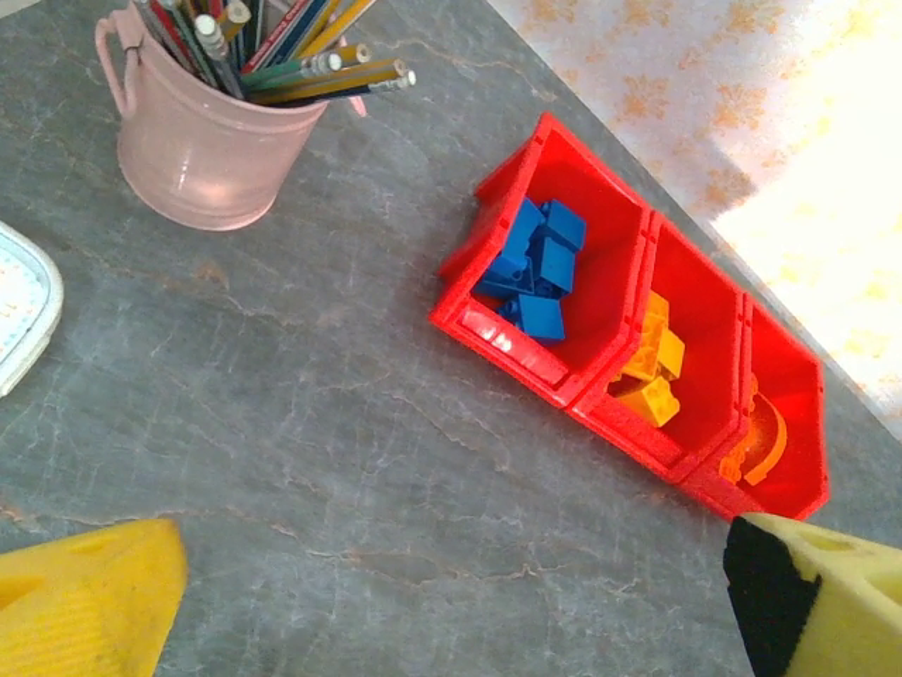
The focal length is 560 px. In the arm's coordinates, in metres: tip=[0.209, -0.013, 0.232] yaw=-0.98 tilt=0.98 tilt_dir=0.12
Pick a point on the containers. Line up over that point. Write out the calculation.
Containers: pixel (513, 339)
Spot straight below the gripper: (198, 558)
Offset right in the picture ≈ 0.169 m
Offset up in the picture ≈ 0.137 m
Picture right, in the arm's axes = (cos(yaw), sin(yaw)) = (cos(-0.98), sin(-0.98)) = (0.557, -0.830)
Picture up, in the arm's axes = (-sin(yaw), cos(yaw)) = (0.830, 0.557)
Move = offset right × picture right + offset up × picture up = 0.169 × (0.557, -0.830) + 0.137 × (0.830, 0.557) = (0.208, -0.064) m
Goal = tip + move = (0.209, -0.013) + (0.208, -0.064) = (0.417, -0.077) m
Distance to move = √(0.208² + (-0.064)²) = 0.218 m
Lined up to begin with (within 0.02 m)? 0.218 ≥ 0.02, so no
